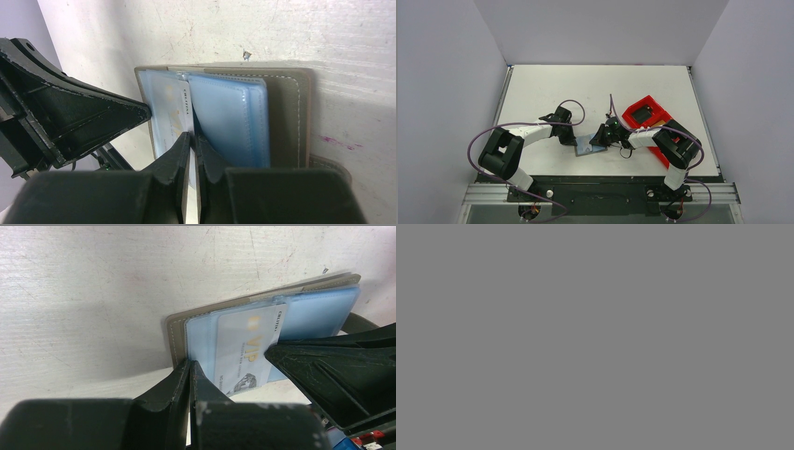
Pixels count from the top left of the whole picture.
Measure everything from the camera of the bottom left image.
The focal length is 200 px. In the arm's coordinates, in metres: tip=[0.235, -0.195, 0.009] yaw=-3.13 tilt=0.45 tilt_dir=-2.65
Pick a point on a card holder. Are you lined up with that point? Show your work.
Card holder: pixel (177, 326)
Going straight down, the gripper lands at: (187, 359)
Offset right in the image ≈ -0.007 m
Offset up in the image ≈ 0.033 m
Image right, in the arm's axes = (cos(yaw), sin(yaw)) = (cos(-3.13), sin(-3.13)) = (-1.000, -0.012)
Image up, in the arm's axes = (-sin(yaw), cos(yaw)) = (0.012, -1.000)
Move = offset right * image right + offset up * image up = -0.007 * (-1.000, -0.012) + 0.033 * (0.012, -1.000) = (0.007, -0.033) m
Target = tip + move = (0.235, -0.195) + (0.007, -0.033) = (0.242, -0.228) m
Distance to move = sqrt(0.007^2 + (-0.033)^2) = 0.034 m
Lined up (within 0.02 m)? 0.034 >= 0.02, so no
